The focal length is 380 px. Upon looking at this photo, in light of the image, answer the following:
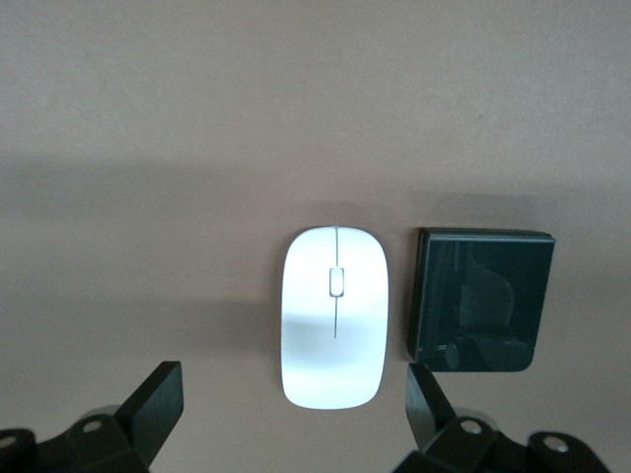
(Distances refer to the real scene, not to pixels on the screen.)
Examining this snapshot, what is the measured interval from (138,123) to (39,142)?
5.2 centimetres

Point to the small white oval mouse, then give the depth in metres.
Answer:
[334,315], 0.197 metres

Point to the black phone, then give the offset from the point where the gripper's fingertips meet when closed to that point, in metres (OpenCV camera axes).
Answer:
[482,299], offset (0.101, -0.030, 0.046)

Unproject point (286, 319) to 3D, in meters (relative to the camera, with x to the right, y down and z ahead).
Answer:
(-0.017, 0.041, 0.198)

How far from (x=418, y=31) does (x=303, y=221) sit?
11.2cm

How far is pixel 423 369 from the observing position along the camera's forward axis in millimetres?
144

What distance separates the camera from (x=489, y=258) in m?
0.204

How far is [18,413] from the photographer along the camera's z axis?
229mm

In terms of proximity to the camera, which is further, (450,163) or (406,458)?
(450,163)

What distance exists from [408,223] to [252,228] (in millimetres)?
86

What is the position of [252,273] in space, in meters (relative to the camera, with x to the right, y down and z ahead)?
(-0.037, 0.018, 0.215)

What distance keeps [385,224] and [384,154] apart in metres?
0.038

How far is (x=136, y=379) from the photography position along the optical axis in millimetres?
227

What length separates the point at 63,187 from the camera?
199 mm

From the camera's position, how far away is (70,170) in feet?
0.648

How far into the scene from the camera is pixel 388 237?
0.699ft

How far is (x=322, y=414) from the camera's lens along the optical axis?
0.780 ft

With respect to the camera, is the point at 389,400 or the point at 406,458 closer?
the point at 406,458

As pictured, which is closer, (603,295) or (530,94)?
(530,94)
